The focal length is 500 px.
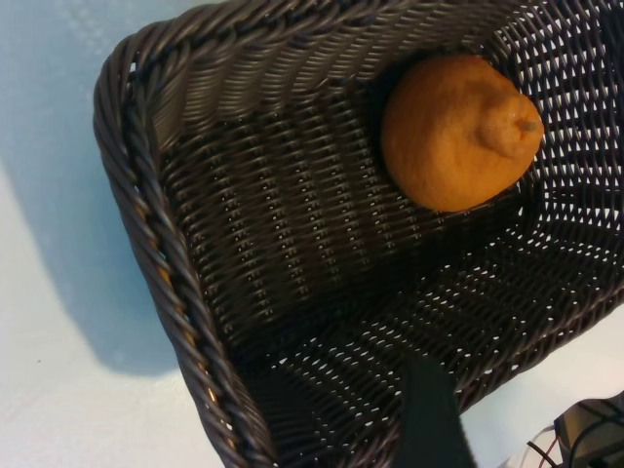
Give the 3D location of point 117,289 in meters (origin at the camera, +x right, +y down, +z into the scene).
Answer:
(-0.099, 0.034, 0.252)

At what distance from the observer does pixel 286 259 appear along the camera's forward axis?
0.914ft

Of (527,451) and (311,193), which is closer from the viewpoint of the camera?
(311,193)

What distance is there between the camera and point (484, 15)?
0.27m

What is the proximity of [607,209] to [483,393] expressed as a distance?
0.15m

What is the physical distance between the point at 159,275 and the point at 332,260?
136mm

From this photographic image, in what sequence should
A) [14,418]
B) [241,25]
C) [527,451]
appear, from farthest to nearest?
[527,451], [14,418], [241,25]

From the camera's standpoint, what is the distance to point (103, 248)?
0.24 metres

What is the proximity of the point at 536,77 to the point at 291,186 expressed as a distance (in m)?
0.17

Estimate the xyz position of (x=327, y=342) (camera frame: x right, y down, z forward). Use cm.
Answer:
(0.6, 6.8, 28.2)

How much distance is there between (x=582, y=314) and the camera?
274 mm

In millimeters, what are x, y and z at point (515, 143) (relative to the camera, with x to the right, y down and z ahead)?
(100, -39, 256)

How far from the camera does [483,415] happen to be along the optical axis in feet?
1.30

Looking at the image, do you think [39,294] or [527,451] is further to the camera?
[527,451]

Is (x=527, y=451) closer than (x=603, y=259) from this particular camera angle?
No

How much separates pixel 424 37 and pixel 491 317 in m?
0.15

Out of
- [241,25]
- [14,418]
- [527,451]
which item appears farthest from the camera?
[527,451]

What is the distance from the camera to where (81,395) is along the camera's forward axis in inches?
9.86

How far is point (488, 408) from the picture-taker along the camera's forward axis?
0.40 meters

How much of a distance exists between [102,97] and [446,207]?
193mm

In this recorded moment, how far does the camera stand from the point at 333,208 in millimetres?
287

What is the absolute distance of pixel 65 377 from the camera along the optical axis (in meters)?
0.24

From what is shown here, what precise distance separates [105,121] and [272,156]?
11.5 centimetres
